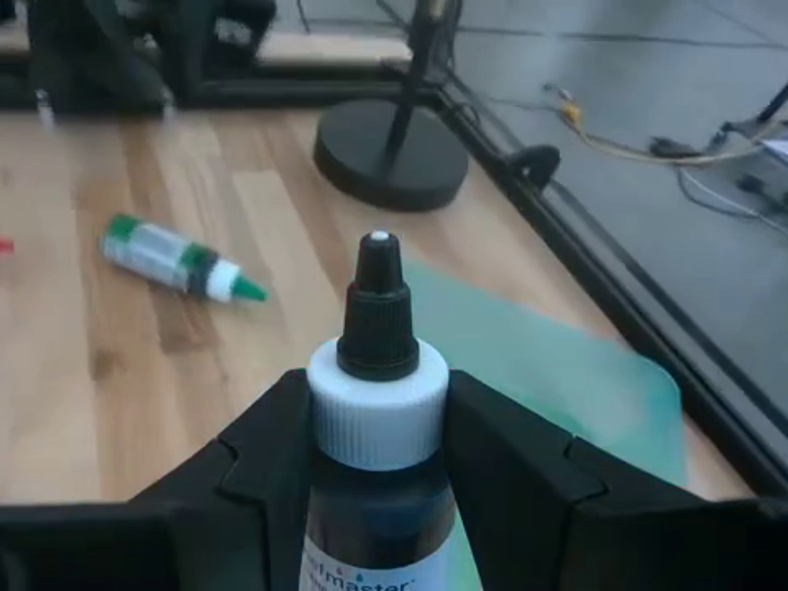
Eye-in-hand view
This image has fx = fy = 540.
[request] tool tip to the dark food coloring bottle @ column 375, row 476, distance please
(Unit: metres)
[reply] Approximately 0.02 m
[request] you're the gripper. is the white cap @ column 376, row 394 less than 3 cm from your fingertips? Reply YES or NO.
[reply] YES
